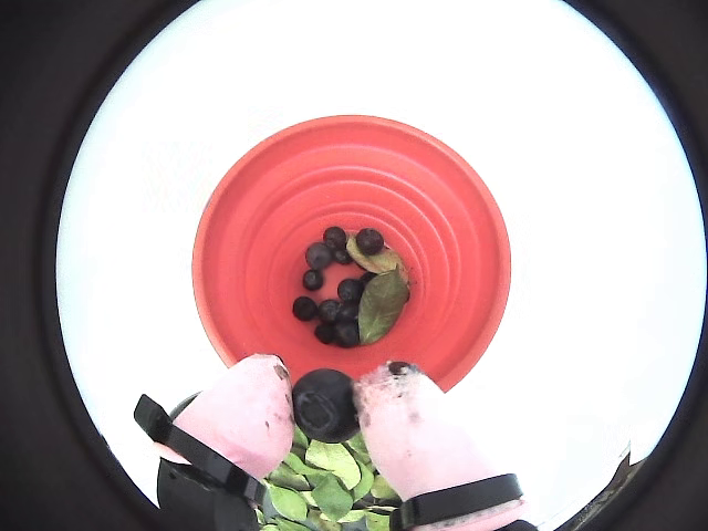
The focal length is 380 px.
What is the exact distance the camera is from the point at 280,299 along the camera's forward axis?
20.8 centimetres

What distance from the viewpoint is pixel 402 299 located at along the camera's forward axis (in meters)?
0.191

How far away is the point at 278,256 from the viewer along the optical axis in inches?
8.28

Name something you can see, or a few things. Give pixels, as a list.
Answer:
- blueberry (324, 404)

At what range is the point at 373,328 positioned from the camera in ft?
0.632

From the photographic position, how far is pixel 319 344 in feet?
0.665

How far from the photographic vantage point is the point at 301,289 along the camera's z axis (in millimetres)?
213

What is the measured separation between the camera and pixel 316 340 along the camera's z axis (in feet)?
0.670

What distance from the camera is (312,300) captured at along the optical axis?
209 millimetres

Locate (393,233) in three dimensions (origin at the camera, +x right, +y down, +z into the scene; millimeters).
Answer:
(37, -30, 204)
